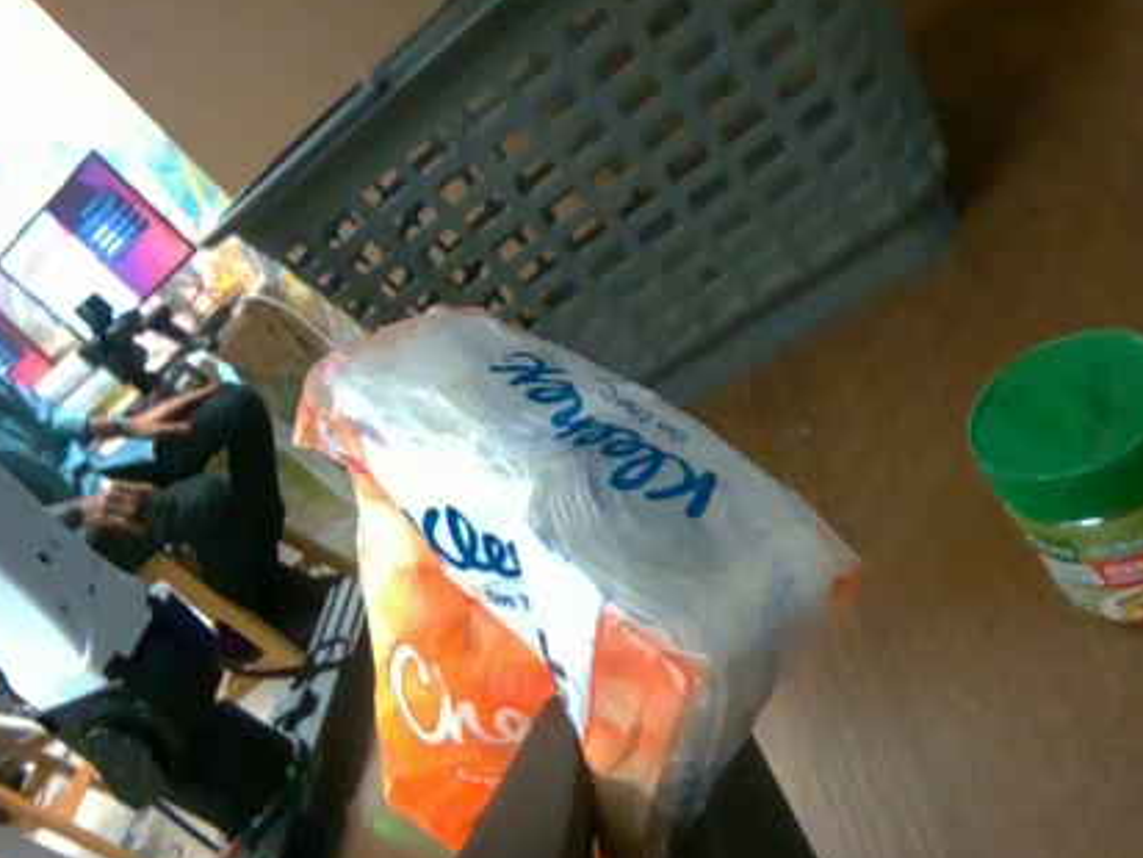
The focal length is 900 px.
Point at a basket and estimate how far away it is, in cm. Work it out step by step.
Location: (629, 164)
Edges: (360, 320), (890, 5)
Span in the image = sqrt((890 - 360)^2 + (320 - 5)^2) = 617 px
True span: about 35.4 cm
Depth = focal length * true span / span in the image = 900 * 35.4 / 617 = 51.6 cm
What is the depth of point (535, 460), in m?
0.087
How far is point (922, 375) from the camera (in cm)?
48.5
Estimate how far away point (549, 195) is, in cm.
51.7
